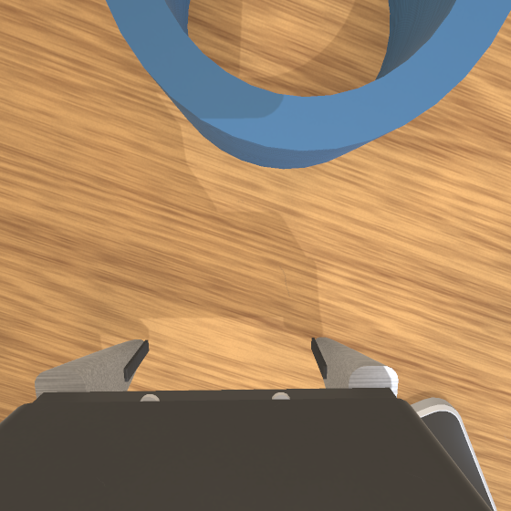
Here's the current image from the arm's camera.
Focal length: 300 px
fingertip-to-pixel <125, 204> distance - 0.07 metres
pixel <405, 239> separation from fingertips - 0.09 metres
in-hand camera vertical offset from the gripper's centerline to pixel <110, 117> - 0.09 metres up
